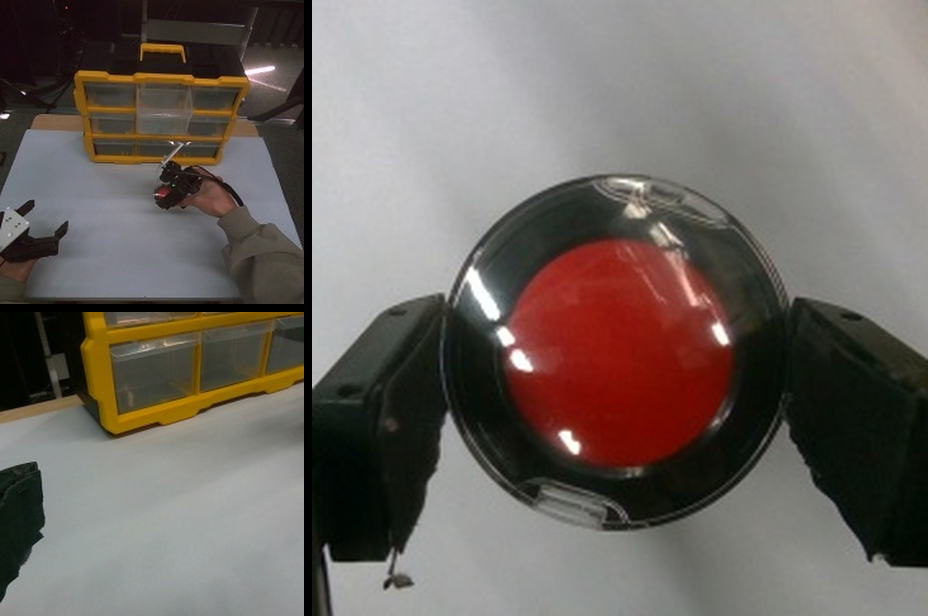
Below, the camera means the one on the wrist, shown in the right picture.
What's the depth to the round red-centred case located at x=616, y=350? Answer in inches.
3.3 inches from the camera.
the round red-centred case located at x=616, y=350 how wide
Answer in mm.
53 millimeters, roughly.
